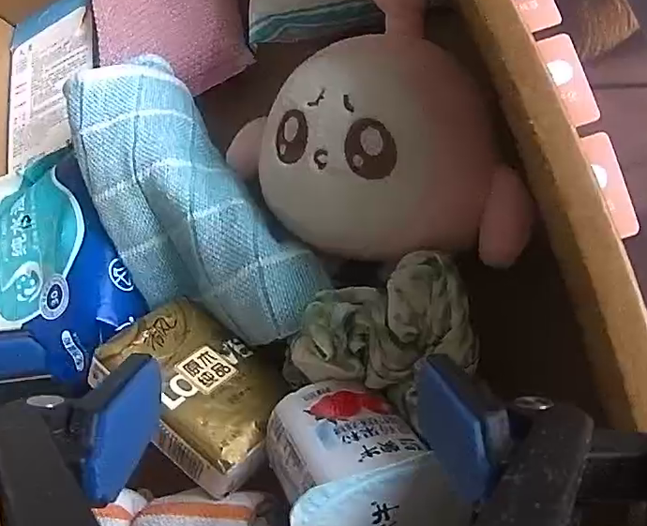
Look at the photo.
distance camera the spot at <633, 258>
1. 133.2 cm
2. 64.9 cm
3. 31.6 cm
3. 31.6 cm
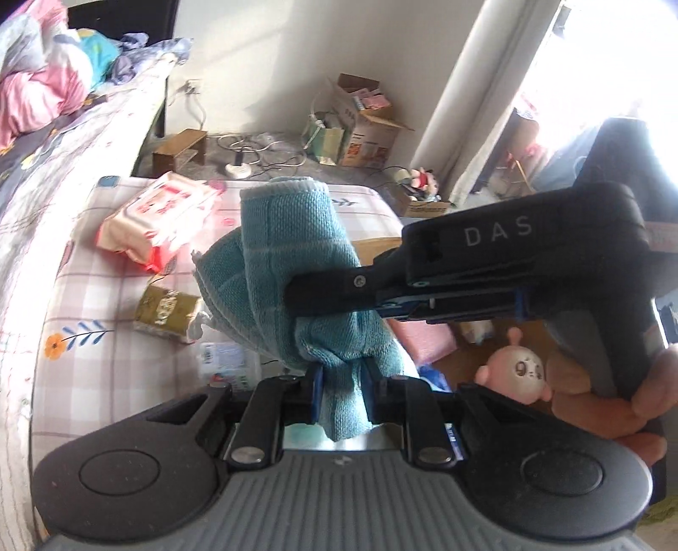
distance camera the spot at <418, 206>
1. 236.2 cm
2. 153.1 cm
2. 153.1 cm
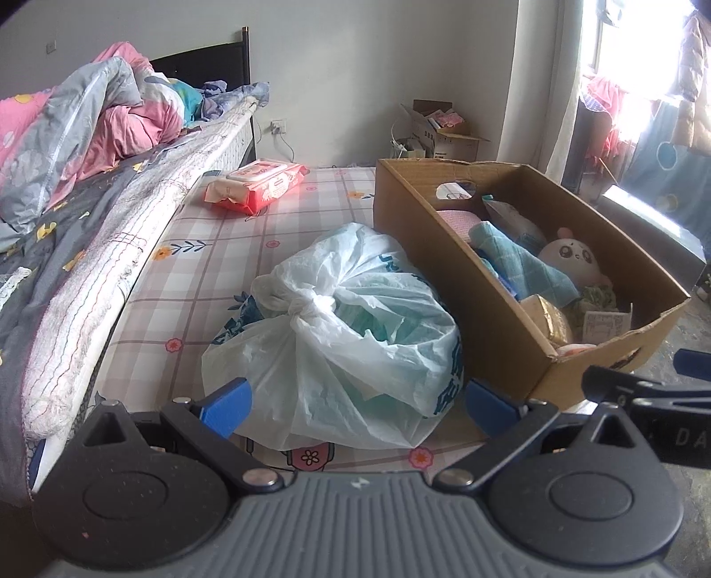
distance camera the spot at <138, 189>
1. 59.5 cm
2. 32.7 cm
1. 59.5 cm
